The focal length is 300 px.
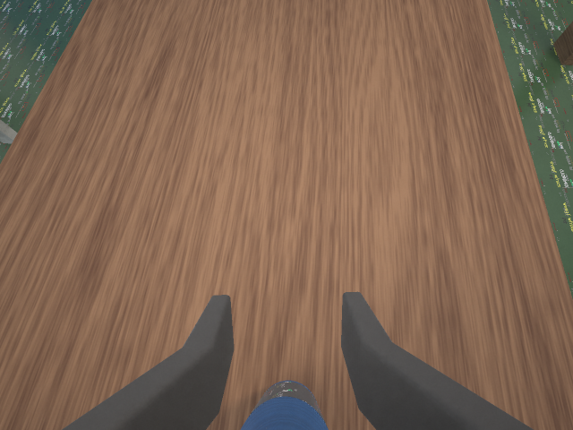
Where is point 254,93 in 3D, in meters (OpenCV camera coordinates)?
(-0.051, -0.193, 0.477)

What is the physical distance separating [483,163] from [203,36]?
0.50m

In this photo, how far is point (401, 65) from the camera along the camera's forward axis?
49.3 centimetres

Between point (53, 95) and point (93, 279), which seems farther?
point (53, 95)

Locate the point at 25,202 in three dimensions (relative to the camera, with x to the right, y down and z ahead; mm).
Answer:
(-355, -18, 407)

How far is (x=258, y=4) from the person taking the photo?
0.57 m

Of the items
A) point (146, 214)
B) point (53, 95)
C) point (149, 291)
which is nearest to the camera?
point (149, 291)

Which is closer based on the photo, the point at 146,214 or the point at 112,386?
the point at 112,386

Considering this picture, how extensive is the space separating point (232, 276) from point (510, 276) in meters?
0.33

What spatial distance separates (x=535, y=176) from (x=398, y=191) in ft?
0.61

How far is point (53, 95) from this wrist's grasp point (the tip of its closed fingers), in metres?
0.58

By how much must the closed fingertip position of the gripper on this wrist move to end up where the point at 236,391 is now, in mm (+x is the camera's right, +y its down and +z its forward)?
(-52, 144, 203)

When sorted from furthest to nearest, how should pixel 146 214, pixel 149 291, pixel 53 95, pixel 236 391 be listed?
pixel 53 95
pixel 146 214
pixel 149 291
pixel 236 391

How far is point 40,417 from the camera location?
30.5 cm

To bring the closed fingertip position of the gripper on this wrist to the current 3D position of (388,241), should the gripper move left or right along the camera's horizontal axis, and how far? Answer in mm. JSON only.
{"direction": "right", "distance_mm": 126}

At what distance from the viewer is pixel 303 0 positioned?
57.0cm

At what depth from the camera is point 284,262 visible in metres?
0.36

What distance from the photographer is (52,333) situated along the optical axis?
1.108 feet

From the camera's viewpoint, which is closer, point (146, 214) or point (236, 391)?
point (236, 391)

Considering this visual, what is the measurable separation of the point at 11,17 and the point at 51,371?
207.7 centimetres

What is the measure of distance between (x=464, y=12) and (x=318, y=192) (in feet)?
1.51

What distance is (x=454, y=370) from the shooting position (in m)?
0.31

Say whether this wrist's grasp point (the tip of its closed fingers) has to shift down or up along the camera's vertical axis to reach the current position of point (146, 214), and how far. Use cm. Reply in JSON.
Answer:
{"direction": "up", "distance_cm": 3.9}

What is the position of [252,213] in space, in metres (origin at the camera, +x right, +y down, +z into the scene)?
(-0.045, -0.002, 0.392)

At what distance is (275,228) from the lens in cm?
38.2

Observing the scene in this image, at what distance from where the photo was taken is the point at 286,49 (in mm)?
516

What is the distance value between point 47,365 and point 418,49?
2.228 ft
